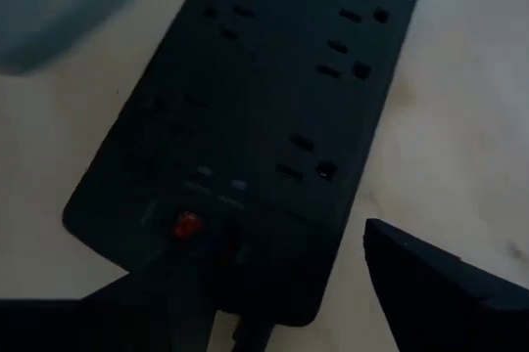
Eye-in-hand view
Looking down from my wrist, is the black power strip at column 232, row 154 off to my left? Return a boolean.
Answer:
True
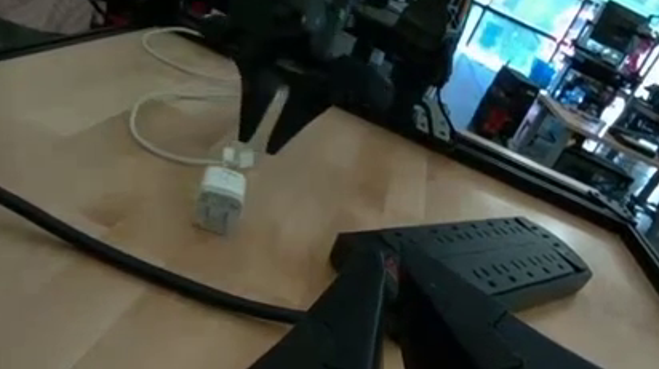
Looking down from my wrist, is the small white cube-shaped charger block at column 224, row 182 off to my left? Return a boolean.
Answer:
True
